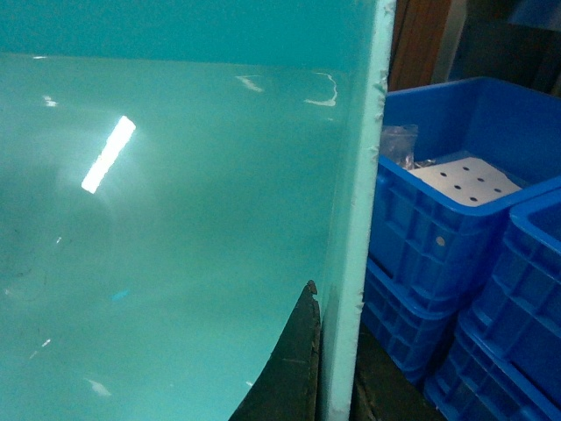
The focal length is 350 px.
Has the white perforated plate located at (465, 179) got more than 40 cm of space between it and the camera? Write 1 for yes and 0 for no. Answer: 1
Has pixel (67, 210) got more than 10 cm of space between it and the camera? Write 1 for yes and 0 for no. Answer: 1
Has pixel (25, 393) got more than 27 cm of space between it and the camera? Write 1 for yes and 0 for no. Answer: 0
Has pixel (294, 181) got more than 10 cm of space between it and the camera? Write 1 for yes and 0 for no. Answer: 1
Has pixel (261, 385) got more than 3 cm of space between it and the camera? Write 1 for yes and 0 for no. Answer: 1
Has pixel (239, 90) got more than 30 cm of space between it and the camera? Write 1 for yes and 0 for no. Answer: 0
